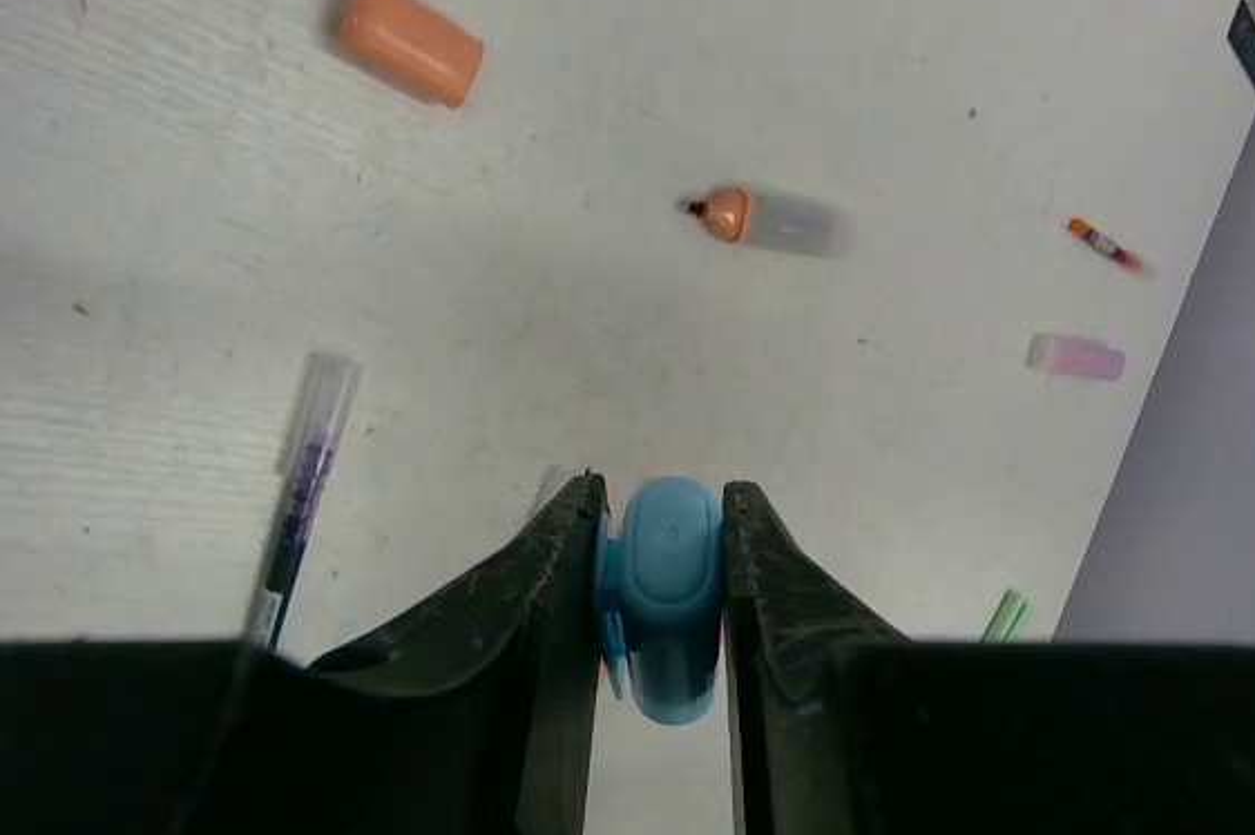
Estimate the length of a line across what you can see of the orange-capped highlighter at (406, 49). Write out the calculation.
Actual size ≈ 2.4 cm
Opposite edges: (389, 78), (430, 10)
Size in pixels = √((430 − 389)² + (78 − 10)²) = 79 px
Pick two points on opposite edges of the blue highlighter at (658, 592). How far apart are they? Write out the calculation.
Actual size ≈ 3.7 cm
Opposite edges: (658, 478), (658, 722)
Size in pixels = 722 − 478 = 244 px
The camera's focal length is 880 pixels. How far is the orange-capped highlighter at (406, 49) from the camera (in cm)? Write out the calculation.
Distance = focal length × actual size ÷ size in pixels = 880 × 2.4 ÷ 79 = 26.7 cm
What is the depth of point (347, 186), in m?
0.281
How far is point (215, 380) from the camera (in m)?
0.272
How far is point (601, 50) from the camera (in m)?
0.325
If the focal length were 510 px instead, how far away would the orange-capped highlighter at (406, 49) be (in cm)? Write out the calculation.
Distance = focal length × actual size ÷ size in pixels = 510 × 2.4 ÷ 79 = 15.5 cm
